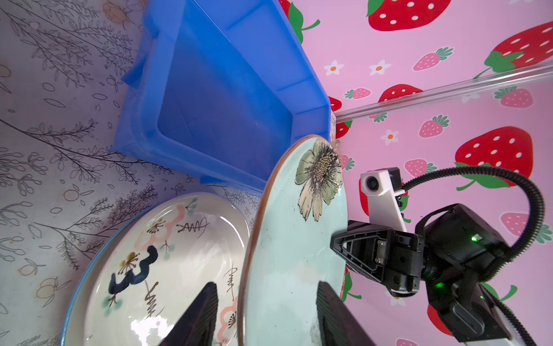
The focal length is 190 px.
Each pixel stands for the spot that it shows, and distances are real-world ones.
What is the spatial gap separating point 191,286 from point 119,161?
153 millimetres

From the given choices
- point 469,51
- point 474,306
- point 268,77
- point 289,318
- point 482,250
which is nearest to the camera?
point 289,318

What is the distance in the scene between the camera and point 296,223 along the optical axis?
6.38 inches

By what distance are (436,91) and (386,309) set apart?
0.752 meters

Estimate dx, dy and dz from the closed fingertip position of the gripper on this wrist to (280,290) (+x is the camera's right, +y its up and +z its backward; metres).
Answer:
(0.010, -0.025, -0.049)

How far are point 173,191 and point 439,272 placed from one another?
15.32 inches

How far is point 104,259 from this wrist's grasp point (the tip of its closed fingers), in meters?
0.146

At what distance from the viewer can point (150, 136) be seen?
12.3 centimetres

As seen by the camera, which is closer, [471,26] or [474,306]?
[474,306]

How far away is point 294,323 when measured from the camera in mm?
159

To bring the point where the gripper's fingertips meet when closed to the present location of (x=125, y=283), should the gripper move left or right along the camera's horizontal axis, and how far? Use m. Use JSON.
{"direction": "left", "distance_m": 0.128}

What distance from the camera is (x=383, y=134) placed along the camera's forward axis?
31.58 inches

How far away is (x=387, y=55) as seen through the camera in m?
0.596

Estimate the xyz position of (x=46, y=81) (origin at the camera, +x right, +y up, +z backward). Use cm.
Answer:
(-17.7, 7.5, -15.4)

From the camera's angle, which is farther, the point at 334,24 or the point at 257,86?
the point at 334,24

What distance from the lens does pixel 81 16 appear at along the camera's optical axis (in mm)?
172

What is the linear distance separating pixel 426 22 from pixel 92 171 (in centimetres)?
74.8

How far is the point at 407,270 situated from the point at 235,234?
0.731 ft

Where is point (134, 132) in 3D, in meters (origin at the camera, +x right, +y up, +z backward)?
(-0.084, 0.029, -0.121)

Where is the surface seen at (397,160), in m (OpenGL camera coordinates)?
(0.501, 0.078, -0.754)

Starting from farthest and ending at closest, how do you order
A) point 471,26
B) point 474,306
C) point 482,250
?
point 471,26 → point 474,306 → point 482,250

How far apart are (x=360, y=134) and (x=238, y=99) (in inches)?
27.60

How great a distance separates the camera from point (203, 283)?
0.807 feet

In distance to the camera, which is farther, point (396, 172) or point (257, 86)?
point (257, 86)

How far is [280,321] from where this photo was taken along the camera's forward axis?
141 mm

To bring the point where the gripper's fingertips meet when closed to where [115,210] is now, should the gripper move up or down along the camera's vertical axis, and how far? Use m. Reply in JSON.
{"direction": "up", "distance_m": 0.025}

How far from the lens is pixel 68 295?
0.521ft
